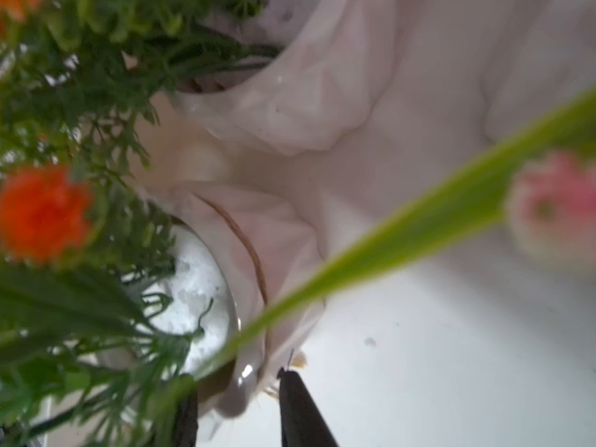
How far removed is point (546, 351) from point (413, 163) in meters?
0.08

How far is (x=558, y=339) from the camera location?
14.1 centimetres

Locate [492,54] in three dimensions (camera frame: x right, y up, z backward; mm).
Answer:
(72, 61, -136)

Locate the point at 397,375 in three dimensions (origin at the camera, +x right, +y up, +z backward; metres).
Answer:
(0.044, -0.065, -0.159)

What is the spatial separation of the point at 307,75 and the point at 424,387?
0.442ft

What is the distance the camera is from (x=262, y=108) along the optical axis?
10.2 centimetres

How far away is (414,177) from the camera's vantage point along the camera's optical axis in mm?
149

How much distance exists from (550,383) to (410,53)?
13.3cm

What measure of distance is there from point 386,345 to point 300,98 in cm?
11.3

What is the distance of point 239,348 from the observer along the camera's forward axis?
10.1 centimetres

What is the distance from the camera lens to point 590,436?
140 millimetres

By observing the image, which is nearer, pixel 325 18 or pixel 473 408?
pixel 325 18

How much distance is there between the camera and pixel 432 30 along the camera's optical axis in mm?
141

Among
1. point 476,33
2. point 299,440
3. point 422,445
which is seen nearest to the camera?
point 299,440

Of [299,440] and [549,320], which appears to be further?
[549,320]

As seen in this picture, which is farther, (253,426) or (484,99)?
(253,426)

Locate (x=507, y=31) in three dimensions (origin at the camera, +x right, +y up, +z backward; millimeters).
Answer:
(76, 67, -134)

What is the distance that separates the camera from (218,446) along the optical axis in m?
0.20

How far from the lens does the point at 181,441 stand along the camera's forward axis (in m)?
0.07

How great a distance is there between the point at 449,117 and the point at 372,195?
41mm

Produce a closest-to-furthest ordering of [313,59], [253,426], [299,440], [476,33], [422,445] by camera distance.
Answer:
1. [299,440]
2. [313,59]
3. [476,33]
4. [422,445]
5. [253,426]

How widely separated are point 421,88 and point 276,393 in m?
0.16

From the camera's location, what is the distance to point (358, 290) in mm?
162
